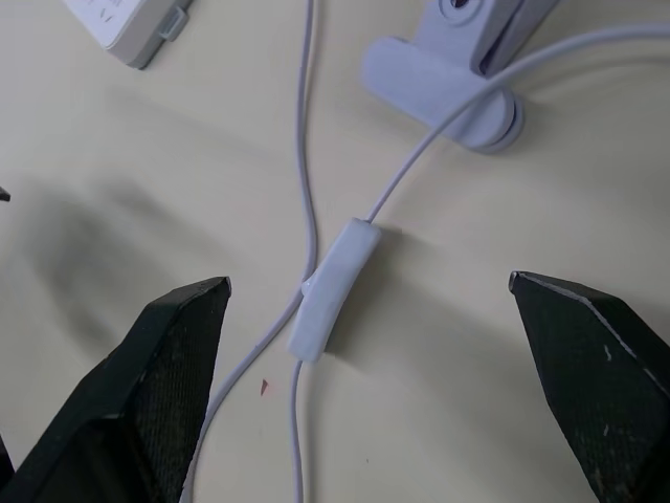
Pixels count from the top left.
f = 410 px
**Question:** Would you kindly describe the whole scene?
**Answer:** Two dark gripper fingers reach in from the lower left and lower right over a plain, pale surface. Between them, thin white cords run across the surface, and one passes through a slim, slightly curved white piece. A white clip is partly visible at the top right, and the corner of a white object with dark markings shows at the top left.

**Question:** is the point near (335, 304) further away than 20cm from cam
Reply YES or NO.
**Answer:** NO.

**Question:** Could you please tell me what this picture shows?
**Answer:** It shows a pale surface with thin white cords, a slim white piece fitted along one of them, and part of a white clip, seen between two dark gripper fingers.

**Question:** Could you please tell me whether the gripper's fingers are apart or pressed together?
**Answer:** The gripper's fingers are apart.

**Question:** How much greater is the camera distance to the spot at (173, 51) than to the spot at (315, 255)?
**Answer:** ~10.2cm.

